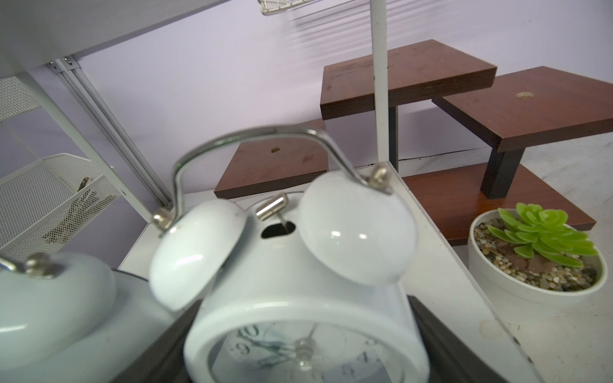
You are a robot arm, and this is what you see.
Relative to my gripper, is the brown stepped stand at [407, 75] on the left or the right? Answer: The brown stepped stand at [407, 75]? right.
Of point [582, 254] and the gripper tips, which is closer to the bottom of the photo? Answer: The gripper tips are closer to the bottom edge than point [582, 254].
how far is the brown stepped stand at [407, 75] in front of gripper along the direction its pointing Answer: Close to 17.2 centimeters.
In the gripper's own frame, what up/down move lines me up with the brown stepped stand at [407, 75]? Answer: Move the gripper 8.5 centimeters up.
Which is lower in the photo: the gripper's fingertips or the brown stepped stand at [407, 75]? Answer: The gripper's fingertips are lower in the photo.
